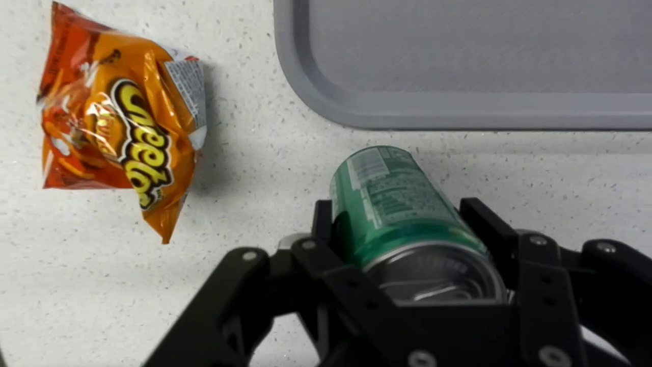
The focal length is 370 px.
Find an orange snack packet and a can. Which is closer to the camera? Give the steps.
Orange snack packet: pixel (120, 98), depth: about 19.1 cm
Can: pixel (406, 237), depth: about 12.3 cm
Depths: 12.3 < 19.1
Closer to the camera: can
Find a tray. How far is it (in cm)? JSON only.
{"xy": [406, 64], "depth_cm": 24.3}
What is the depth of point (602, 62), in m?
0.249
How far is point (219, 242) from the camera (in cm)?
29.1
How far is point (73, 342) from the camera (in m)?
0.320
